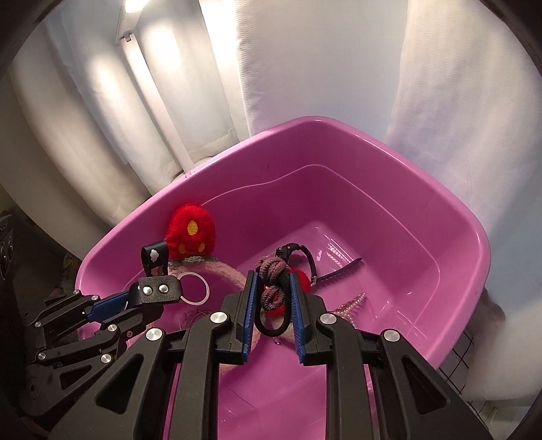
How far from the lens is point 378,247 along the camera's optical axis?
0.239 metres

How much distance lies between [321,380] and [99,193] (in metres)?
0.541

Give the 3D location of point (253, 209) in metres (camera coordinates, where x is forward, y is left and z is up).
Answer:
(0.283, 0.024, 0.031)

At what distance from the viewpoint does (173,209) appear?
215 mm

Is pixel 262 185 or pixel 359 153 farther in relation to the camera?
pixel 262 185

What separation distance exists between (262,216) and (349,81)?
21.6 centimetres

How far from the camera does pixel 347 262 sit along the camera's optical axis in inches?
11.64

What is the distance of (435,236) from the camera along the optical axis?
14.9 cm

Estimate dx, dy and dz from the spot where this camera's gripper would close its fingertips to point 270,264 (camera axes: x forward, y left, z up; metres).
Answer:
(-0.013, 0.001, 0.018)

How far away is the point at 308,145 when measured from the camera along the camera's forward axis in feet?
0.813

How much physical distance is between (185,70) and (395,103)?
37.4cm

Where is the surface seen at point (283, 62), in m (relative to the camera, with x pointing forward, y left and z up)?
(0.163, -0.012, 0.176)

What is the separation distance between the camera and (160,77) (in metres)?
0.266

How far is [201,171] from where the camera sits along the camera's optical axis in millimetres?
210

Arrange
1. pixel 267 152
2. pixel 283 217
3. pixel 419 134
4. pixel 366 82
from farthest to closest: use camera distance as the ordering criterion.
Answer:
pixel 283 217 > pixel 267 152 > pixel 366 82 > pixel 419 134

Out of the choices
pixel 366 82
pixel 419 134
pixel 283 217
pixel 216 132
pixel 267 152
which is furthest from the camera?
pixel 216 132

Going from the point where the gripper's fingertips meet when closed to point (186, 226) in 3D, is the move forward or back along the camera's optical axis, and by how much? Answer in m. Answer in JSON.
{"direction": "forward", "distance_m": 0.070}

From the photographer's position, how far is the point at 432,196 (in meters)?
0.142

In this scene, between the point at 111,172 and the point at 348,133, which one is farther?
the point at 111,172

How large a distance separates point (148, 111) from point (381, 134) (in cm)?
41.8

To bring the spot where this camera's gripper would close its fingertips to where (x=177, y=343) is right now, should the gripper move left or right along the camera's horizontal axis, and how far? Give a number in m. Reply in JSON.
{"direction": "left", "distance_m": 0.038}

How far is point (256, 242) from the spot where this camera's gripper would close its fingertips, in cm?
19.5

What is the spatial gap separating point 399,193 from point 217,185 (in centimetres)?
19.7

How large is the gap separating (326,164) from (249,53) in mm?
163

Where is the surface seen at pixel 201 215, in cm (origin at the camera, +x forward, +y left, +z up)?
(20.5, 7.1, 1.7)

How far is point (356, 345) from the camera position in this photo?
6.1 cm

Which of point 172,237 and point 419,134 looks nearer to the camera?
point 419,134
